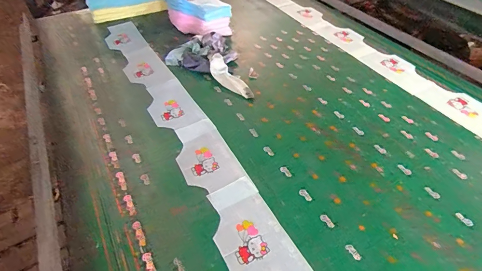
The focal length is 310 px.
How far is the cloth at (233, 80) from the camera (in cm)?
102.2
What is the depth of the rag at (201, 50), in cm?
112.6
